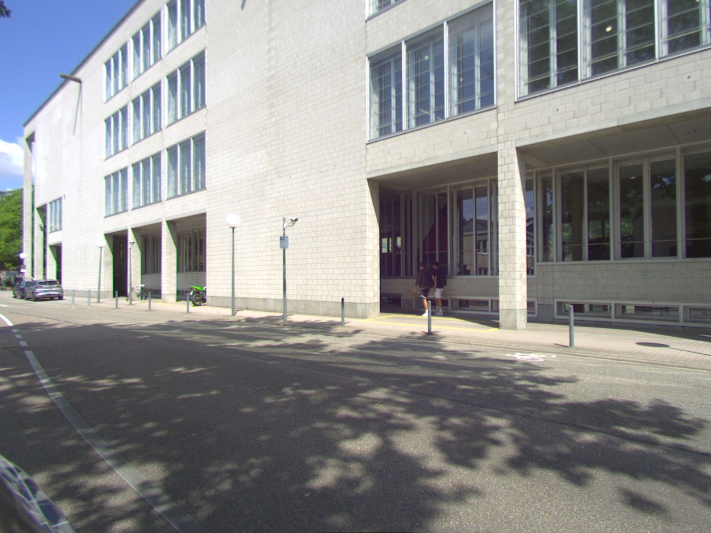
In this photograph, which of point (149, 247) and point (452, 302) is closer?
point (452, 302)

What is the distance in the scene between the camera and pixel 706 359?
726 centimetres

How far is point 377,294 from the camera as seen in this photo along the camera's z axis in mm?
15467

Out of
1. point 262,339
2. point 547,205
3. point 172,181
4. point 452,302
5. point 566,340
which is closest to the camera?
point 566,340

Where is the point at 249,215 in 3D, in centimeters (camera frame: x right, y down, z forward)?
(-479, -224, 2038)

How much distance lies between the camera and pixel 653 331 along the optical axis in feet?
35.8

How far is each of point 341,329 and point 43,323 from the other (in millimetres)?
11201

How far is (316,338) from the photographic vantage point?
11.2 meters

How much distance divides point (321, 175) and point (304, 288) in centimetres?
434

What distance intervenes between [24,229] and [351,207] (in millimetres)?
60315

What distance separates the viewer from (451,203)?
15998mm

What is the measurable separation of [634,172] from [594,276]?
506 centimetres

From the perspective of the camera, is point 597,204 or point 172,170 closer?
point 597,204

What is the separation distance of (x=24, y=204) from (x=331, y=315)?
61.5 meters

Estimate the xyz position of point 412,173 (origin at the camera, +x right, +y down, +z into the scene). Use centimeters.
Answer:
(189, -295, 1447)

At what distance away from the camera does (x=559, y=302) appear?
43.4 feet

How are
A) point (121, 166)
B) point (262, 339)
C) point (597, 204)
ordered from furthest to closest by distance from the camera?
1. point (121, 166)
2. point (597, 204)
3. point (262, 339)

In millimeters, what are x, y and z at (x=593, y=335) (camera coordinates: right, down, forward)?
(5684, 1602, 10336)

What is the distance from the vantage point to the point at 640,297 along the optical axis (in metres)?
11.7

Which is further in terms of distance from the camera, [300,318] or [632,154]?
[300,318]

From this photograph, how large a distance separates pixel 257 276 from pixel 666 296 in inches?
598

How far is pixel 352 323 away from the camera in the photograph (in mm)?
14549

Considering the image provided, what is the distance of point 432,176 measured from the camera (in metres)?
14.7
